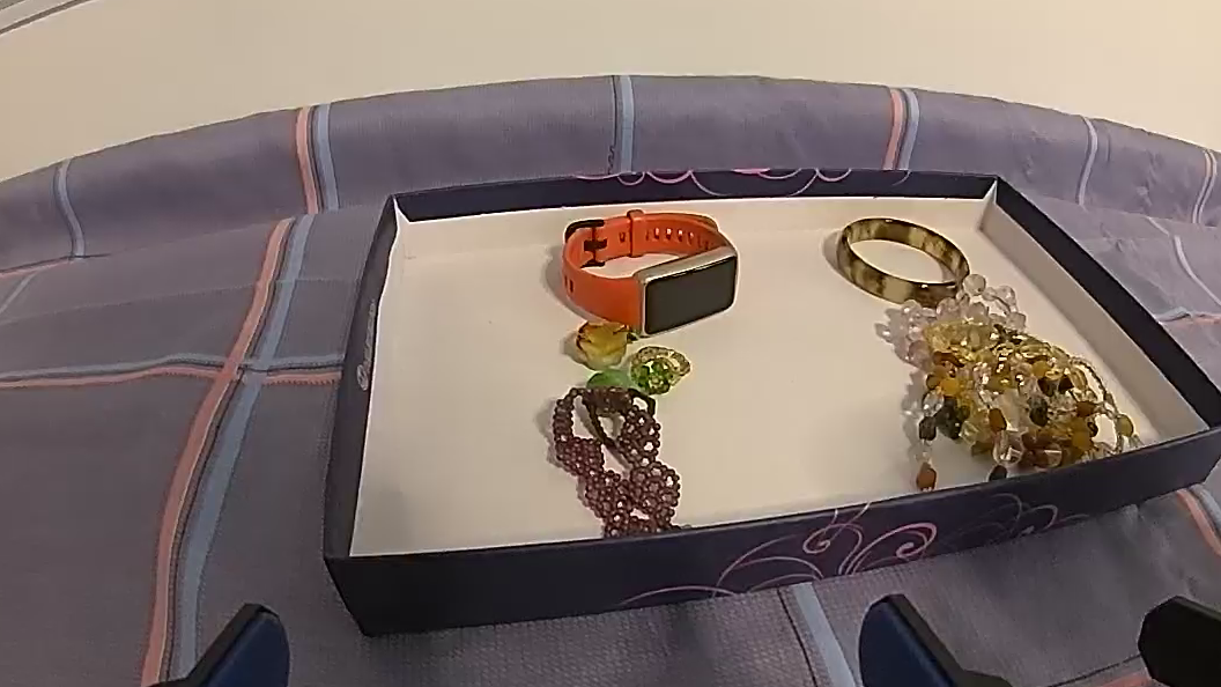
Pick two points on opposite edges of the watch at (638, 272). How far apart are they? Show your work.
True size ≈ 6.3 cm
Edge pixels: (562, 272), (737, 272)
Size in pixels = 737 − 562 = 175 px
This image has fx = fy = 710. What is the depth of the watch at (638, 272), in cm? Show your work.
Depth = focal length × true size ÷ size in pixels = 710 × 6.3 ÷ 175 = 25.6 cm
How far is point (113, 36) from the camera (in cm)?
30.4
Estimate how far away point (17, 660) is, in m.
0.149
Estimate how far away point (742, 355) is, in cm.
24.3
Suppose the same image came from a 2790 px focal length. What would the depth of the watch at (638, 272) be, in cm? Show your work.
Depth = focal length × true size ÷ size in pixels = 2790 × 6.3 ÷ 175 = 100.4 cm
